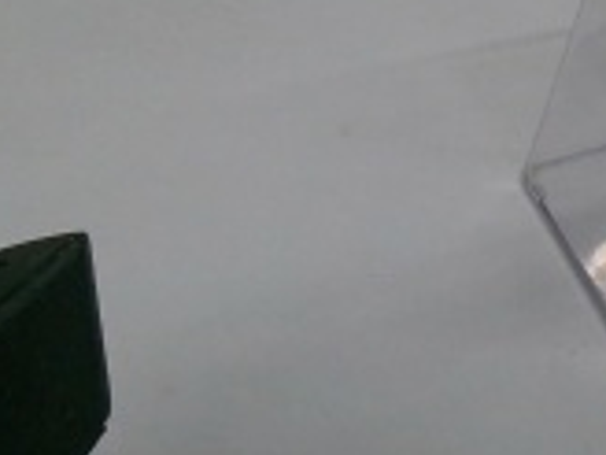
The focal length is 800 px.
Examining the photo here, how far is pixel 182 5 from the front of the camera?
0.231m

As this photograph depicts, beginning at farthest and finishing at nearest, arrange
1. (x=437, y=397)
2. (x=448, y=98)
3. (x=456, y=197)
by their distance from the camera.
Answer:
(x=448, y=98)
(x=456, y=197)
(x=437, y=397)

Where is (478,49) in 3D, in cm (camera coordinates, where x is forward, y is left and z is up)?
(22.5, -5.0, 5.1)

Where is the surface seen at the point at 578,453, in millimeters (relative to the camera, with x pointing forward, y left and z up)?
(155, -56, -46)

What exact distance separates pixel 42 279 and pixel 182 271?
0.327ft

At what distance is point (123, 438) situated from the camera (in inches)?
6.21

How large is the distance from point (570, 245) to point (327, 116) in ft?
0.230

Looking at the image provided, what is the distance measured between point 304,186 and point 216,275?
3.1 cm

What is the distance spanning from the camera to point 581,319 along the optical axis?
173mm

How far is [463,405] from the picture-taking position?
16.1cm

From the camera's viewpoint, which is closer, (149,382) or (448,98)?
(149,382)

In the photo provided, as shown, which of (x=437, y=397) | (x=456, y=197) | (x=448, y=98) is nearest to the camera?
(x=437, y=397)

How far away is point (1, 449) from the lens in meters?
0.074

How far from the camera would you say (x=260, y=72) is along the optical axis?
0.216m

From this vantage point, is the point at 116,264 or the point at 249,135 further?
the point at 249,135

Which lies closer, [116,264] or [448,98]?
[116,264]

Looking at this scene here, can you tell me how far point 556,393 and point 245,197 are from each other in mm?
83

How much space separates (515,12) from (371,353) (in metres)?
0.123

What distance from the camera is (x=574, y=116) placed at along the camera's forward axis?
6.66 inches

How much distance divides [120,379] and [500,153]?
106 millimetres

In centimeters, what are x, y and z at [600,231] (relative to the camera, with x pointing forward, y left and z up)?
(17.4, -6.8, -0.1)

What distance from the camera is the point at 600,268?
0.174 m

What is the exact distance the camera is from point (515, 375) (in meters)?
0.165
